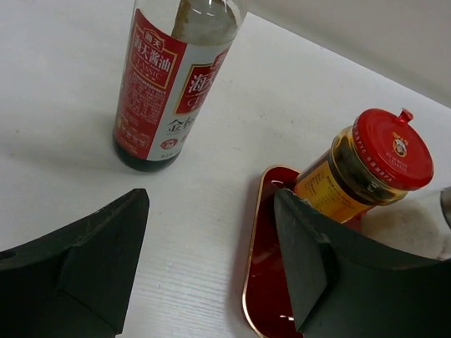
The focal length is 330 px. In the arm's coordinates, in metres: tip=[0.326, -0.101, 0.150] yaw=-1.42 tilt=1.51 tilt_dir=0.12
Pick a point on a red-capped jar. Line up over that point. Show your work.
Red-capped jar: pixel (377, 161)
Where the gripper would land: (145, 276)
Offset right in the picture ≈ 0.114 m
Offset up in the picture ≈ 0.047 m
Picture right, in the arm's axes = (cos(yaw), sin(yaw)) = (cos(-1.42), sin(-1.42)) = (0.150, -0.989)
Picture up, in the arm's axes = (-sin(yaw), cos(yaw)) = (0.989, 0.150)
Move = offset right × picture right + offset up × picture up = 0.114 × (0.150, -0.989) + 0.047 × (0.989, 0.150) = (0.064, -0.106) m
New position = tip + move = (0.326, -0.101) + (0.064, -0.106) = (0.390, -0.207) m
Distance to move = √(0.064² + (-0.106)²) = 0.124 m
Lined up already (within 0.02 m)? 0.124 ≥ 0.02, so no
